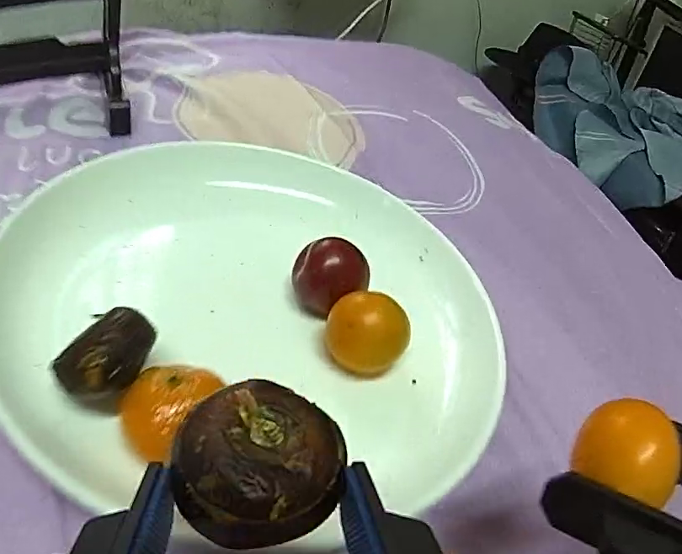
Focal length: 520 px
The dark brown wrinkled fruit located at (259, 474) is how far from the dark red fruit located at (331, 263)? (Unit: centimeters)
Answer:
15
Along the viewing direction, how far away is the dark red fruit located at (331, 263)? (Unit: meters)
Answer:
0.25
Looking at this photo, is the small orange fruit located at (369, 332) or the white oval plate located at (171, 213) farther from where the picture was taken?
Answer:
white oval plate
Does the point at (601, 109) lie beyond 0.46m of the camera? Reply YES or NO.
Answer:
YES
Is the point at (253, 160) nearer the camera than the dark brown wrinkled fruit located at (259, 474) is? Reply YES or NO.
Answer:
NO
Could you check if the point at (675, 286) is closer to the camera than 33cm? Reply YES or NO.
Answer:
NO
